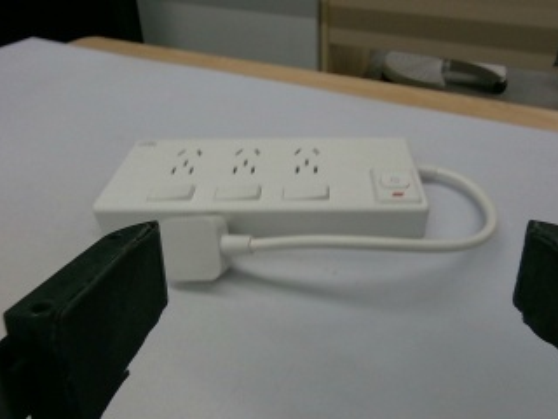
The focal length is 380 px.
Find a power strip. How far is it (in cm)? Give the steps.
Pixel: (302, 185)
Endpoints: (107, 187), (421, 187)
Size in pixels = 421 - 107 = 314 px
Real size ~ 20.9 cm
Depth = focal length * real size / size in pixels = 380 * 20.9 / 314 = 25.3 cm
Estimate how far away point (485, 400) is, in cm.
16.7
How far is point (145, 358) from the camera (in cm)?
18.5
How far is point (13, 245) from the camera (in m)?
0.25
